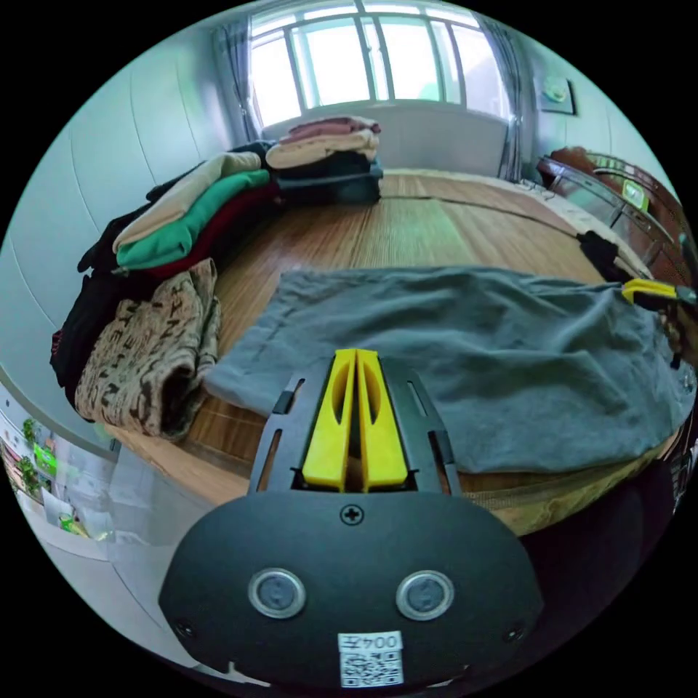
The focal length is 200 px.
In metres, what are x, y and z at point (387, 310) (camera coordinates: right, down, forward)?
(0.038, -0.049, 0.214)

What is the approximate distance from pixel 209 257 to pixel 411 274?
1.310ft

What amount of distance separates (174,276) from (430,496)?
448 millimetres

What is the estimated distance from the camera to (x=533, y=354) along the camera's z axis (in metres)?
0.151

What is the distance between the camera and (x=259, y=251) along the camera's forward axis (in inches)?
15.43

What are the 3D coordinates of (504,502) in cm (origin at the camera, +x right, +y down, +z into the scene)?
(11.7, 11.0, 10.5)

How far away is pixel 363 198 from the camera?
1.635 ft

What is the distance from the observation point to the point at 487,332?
18.1cm

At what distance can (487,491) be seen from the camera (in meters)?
0.113

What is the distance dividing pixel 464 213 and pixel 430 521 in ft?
2.112

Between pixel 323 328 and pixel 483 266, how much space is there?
24.7 cm

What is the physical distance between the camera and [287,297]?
248mm

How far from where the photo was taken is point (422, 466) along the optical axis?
0.207 ft

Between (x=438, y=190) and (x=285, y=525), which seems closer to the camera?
(x=285, y=525)

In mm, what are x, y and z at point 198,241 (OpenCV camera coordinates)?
(-300, -226, 295)

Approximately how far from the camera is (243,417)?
17.1 centimetres

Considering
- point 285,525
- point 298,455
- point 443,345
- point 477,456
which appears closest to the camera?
point 285,525

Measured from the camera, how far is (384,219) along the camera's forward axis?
1.348 ft

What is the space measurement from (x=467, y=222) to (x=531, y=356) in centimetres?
40.5

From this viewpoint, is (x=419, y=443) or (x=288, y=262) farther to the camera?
(x=288, y=262)

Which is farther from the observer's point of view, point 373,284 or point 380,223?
point 380,223

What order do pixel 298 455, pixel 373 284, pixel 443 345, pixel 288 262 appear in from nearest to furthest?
pixel 298 455 → pixel 443 345 → pixel 373 284 → pixel 288 262

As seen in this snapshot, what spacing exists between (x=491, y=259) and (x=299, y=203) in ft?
1.897
